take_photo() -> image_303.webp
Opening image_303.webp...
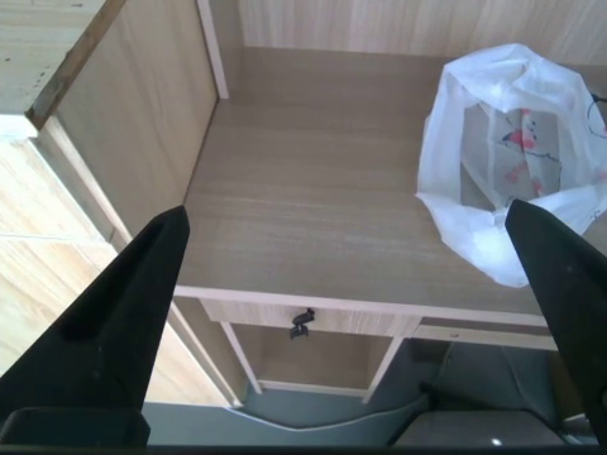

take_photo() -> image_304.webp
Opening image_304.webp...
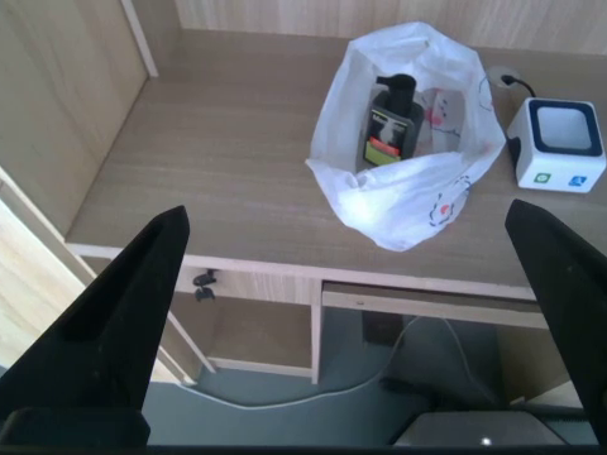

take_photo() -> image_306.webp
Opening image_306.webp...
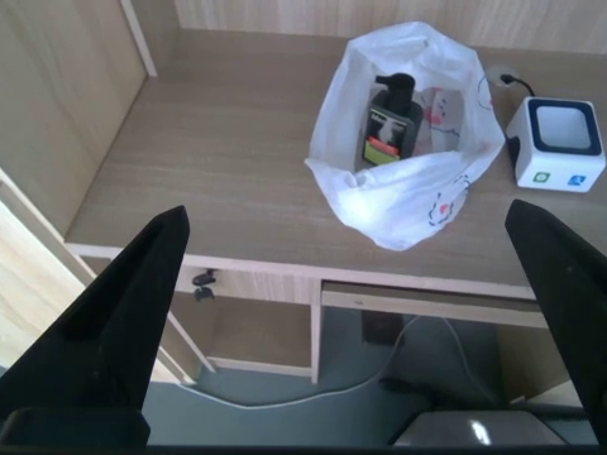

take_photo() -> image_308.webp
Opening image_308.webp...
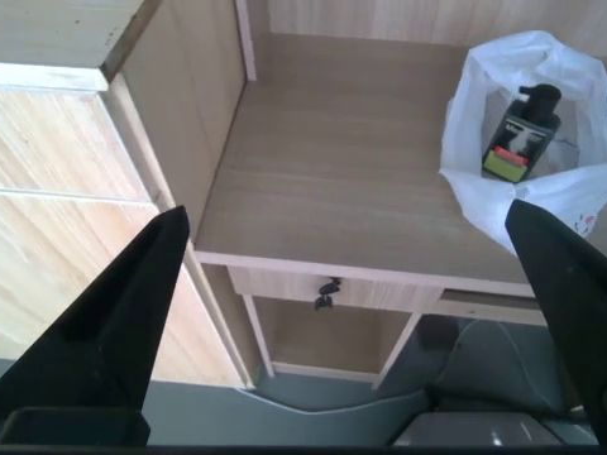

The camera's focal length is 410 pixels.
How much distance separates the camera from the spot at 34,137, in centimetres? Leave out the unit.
34
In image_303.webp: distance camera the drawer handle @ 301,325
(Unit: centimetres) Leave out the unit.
51
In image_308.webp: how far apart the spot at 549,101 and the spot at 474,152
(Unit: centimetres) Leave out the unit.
10
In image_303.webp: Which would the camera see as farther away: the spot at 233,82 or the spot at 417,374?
spot at 417,374
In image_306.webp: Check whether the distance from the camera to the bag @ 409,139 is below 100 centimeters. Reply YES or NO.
YES.
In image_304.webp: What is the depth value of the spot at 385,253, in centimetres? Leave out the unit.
50
